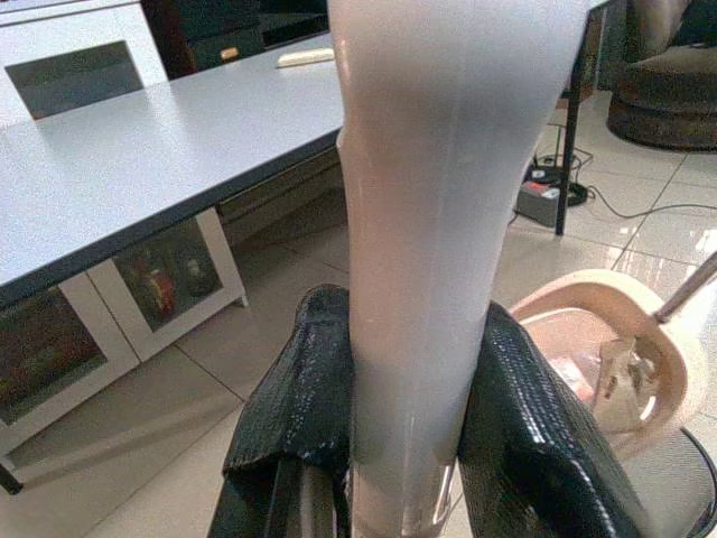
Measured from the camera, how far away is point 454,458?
7.6 cm

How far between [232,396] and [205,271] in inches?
13.83

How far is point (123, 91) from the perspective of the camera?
96.0 centimetres

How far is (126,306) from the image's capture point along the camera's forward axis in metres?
1.070

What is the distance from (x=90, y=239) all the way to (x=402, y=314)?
40.4 centimetres

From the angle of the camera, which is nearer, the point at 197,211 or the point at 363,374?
the point at 363,374

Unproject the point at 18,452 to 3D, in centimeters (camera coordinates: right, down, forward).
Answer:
(-75.7, 40.3, 100.5)

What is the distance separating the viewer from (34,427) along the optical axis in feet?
3.259

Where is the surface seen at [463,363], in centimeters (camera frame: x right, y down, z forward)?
(1.5, 1.4, 6.6)

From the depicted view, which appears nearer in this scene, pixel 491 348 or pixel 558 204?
pixel 491 348

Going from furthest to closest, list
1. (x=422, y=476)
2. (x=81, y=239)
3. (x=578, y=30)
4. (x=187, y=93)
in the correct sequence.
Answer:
(x=187, y=93), (x=81, y=239), (x=422, y=476), (x=578, y=30)

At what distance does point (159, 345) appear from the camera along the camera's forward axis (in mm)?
1161

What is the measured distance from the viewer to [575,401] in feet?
0.195

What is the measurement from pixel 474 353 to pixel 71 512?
43.03 inches

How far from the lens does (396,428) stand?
0.239 feet

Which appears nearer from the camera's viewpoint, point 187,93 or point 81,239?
point 81,239

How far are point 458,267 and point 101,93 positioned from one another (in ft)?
3.587

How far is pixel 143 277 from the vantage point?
111.0cm

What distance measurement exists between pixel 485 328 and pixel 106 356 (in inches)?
46.92

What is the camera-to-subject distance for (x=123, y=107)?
0.847 metres

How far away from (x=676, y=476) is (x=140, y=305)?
43.35 inches

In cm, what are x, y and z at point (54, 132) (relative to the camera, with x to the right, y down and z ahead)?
(-50.9, -22.7, 75.1)

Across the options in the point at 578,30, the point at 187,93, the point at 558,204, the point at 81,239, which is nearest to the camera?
the point at 578,30
